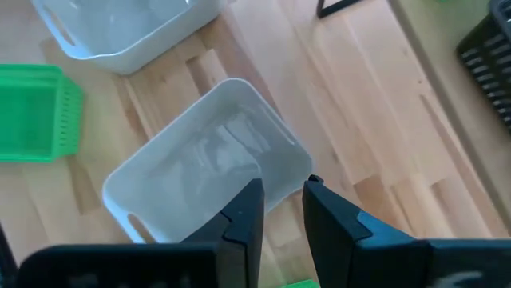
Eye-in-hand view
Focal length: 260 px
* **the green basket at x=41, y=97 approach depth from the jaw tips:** 256 millimeters.
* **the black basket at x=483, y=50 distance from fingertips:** 176 millimeters.
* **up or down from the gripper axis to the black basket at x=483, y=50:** Up.
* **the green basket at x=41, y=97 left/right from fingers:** 311 millimeters left.
